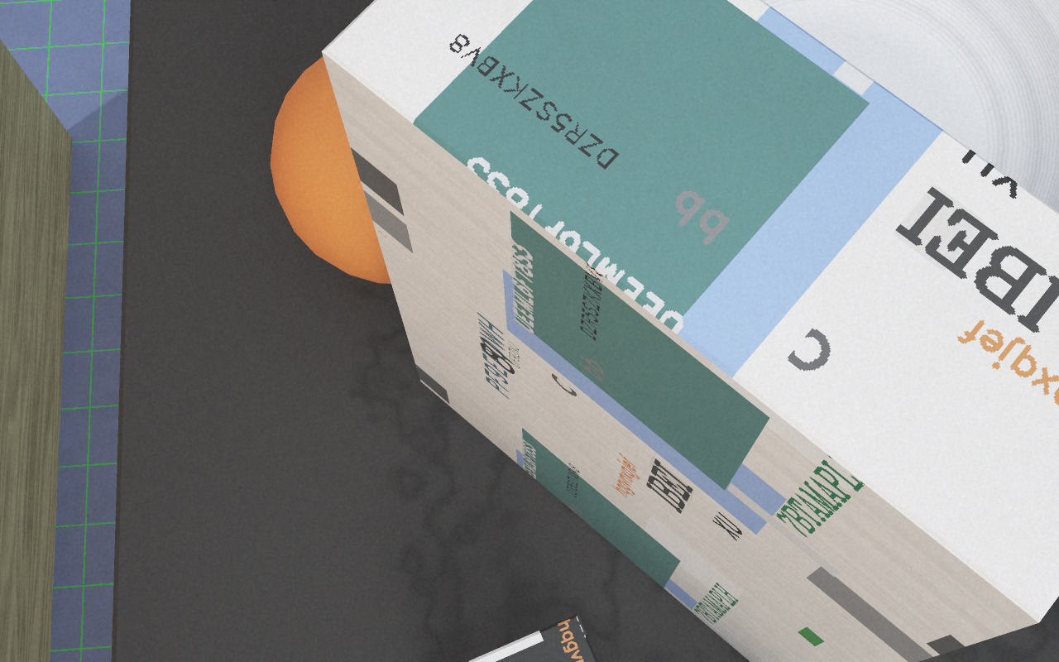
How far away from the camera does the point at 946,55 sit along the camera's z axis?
0.459 m

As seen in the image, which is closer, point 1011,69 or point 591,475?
point 591,475

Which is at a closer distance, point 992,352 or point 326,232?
point 992,352

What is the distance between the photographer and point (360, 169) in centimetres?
27.8

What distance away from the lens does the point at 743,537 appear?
289mm

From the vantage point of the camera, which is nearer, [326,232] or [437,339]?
[437,339]

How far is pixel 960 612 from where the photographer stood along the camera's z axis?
0.738ft

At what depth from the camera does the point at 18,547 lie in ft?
3.992

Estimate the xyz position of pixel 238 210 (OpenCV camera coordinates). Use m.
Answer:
(-0.096, -0.040, 0.447)

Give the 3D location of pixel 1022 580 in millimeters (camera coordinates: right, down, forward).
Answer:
(74, 38, 204)

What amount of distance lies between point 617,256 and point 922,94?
270mm

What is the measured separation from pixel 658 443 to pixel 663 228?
0.069 meters

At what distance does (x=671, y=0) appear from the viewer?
236 millimetres

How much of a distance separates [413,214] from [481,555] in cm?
16.3

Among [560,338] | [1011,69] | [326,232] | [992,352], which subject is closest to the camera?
[992,352]

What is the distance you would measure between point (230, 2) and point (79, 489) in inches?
37.74

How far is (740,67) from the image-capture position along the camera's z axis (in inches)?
9.13

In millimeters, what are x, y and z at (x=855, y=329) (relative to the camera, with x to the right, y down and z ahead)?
(52, 0, 217)

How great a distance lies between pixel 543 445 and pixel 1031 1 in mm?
229

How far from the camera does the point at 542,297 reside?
256 mm

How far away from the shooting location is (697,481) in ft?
0.920

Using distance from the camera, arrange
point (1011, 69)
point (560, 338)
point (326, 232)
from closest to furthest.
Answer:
point (560, 338) → point (326, 232) → point (1011, 69)

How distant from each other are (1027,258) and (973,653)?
215 mm
